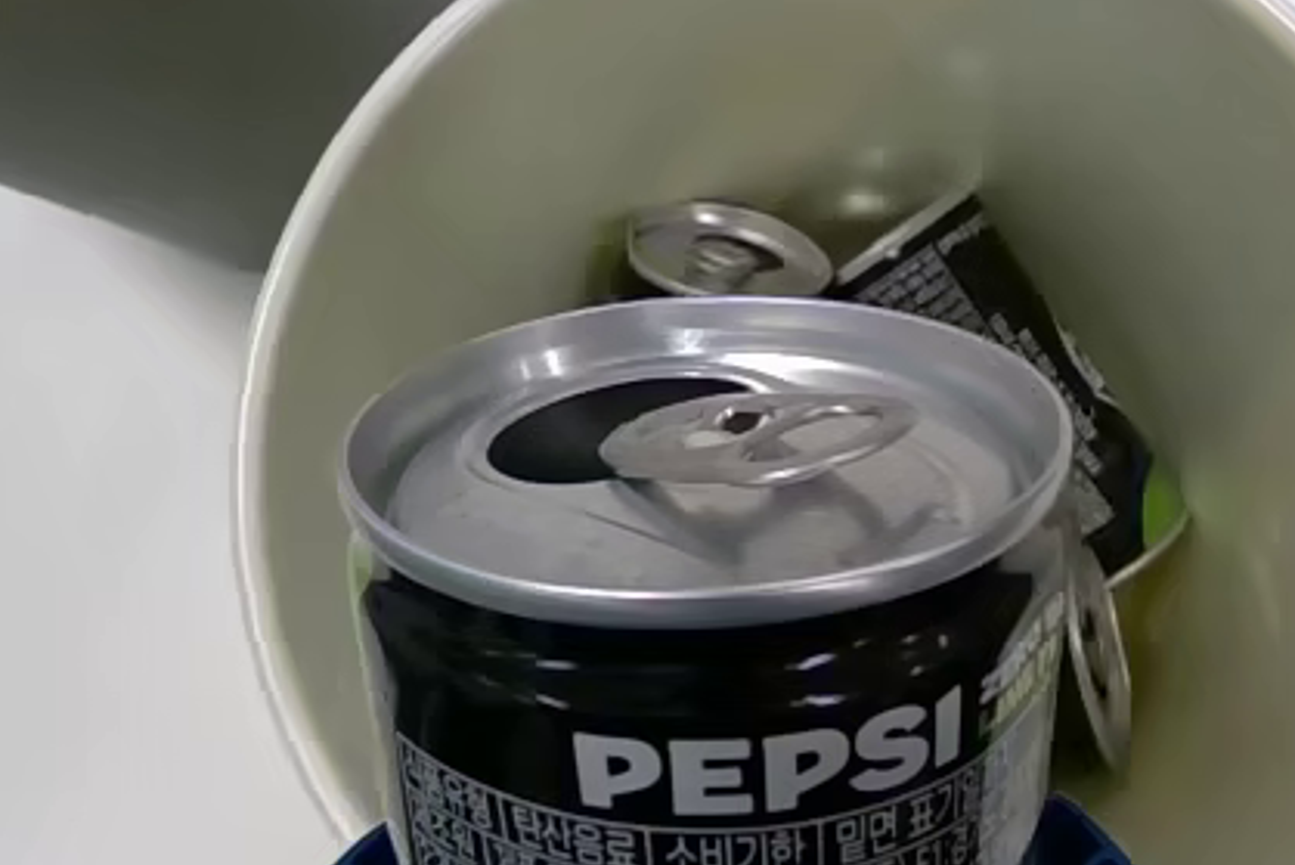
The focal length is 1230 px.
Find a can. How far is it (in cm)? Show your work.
Location: (686, 246)
Edge pixels: (624, 249), (819, 249)
Apparent size = 819 − 624 = 195 px
Real size ≈ 5.0 cm
Depth = focal length × real size ÷ apparent size = 1230 × 5.0 ÷ 195 = 31.5 cm
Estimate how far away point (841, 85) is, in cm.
28.2
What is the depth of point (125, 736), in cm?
44.5
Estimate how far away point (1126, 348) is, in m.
0.312
